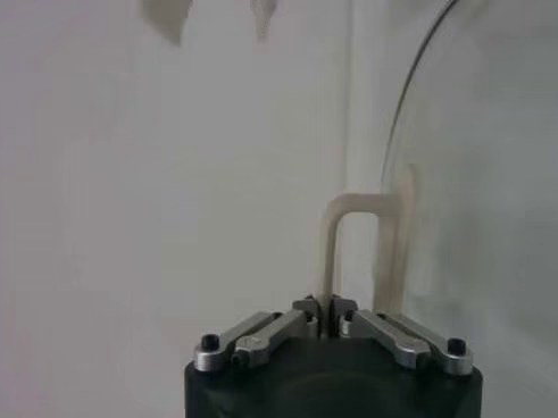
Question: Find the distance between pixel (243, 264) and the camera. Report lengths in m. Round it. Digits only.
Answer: 0.56

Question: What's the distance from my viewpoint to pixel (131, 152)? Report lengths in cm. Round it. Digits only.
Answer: 52

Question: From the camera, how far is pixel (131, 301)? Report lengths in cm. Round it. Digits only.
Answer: 56

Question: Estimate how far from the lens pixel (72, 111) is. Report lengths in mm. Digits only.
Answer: 508

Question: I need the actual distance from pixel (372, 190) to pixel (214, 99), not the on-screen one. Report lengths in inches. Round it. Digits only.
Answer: 10

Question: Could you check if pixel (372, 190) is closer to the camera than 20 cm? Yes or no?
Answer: No

